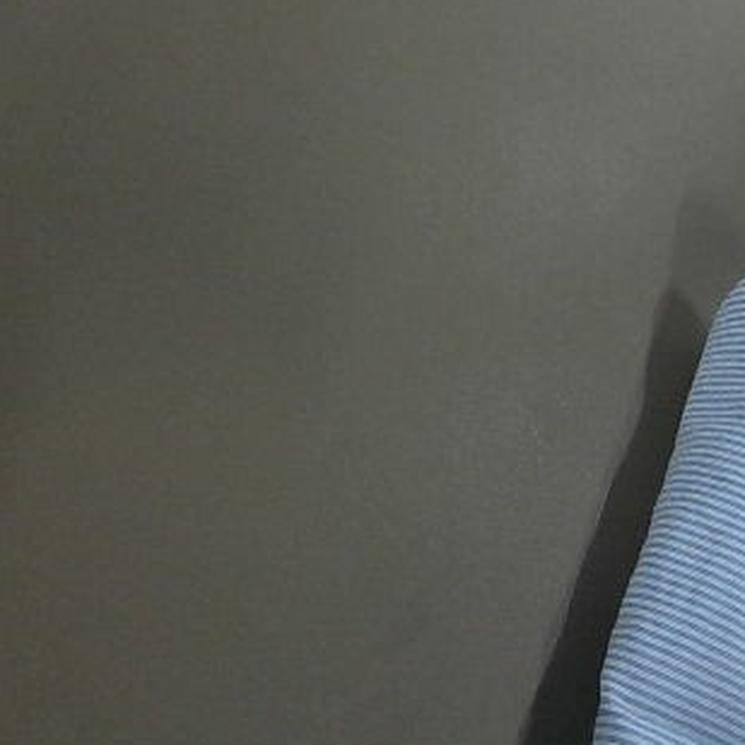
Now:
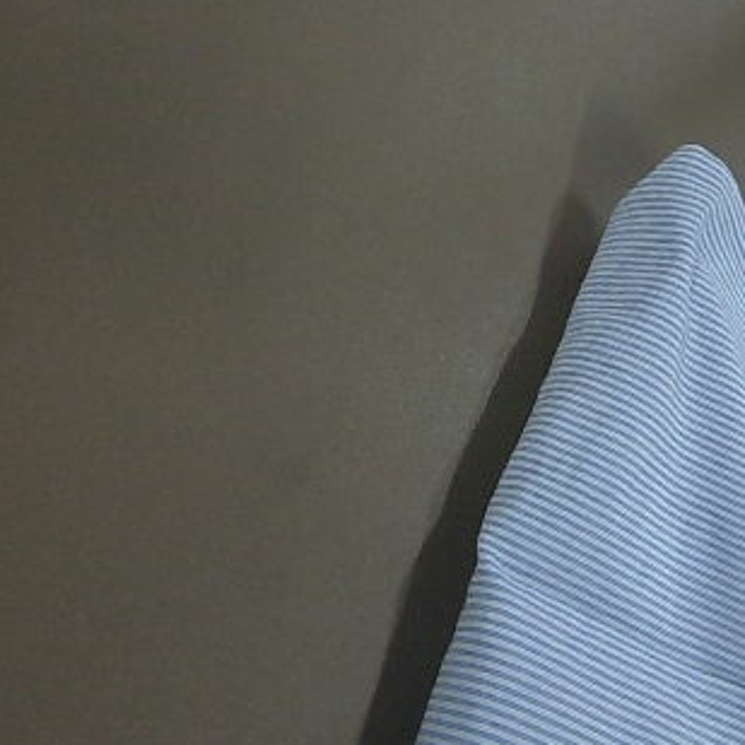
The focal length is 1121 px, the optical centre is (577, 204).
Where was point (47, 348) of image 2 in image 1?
[157, 494]
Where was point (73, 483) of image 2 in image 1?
[188, 637]
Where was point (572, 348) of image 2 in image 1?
[684, 462]
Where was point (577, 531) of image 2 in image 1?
[702, 661]
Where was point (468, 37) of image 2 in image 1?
[560, 137]
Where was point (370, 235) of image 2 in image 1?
[472, 351]
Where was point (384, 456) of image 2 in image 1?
[498, 587]
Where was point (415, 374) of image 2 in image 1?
[525, 496]
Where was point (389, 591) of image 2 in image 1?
[510, 732]
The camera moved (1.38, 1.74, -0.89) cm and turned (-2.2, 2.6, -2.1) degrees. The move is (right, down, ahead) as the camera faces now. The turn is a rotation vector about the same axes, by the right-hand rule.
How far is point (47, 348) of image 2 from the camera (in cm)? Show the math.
Same point in image 1: (157, 494)
Lens distortion: small
Corrected for the turn = (157, 494) rotated by (2.2, -2.6, 2.1) degrees = (92, 437)
Shift in y = 437 - 348 = 89 px
Pixels from centre = 437 - 204 = 233 px
Depth = (focal length · move down - pixels from centre · move ahead) / shift = (1121 · 1.74 - 233 · (-0.89)) / 89 = (1950.54 - (-207.37)) / 89 = 2157.91 / 89 = 24.2 cm
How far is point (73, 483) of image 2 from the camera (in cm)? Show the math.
Same point in image 1: (188, 637)
Lens distortion: small
Corrected for the turn = (188, 637) rotated by (2.2, -2.6, 2.1) degrees = (121, 580)
Shift in y = 580 - 483 = 97 px
Pixels from centre = 580 - 204 = 376 px
Depth = (focal length · move down - pixels from centre · move ahead) / shift = (1121 · 1.74 - 376 · (-0.89)) / 97 = (1950.54 - (-334.64)) / 97 = 2285.18 / 97 = 23.6 cm
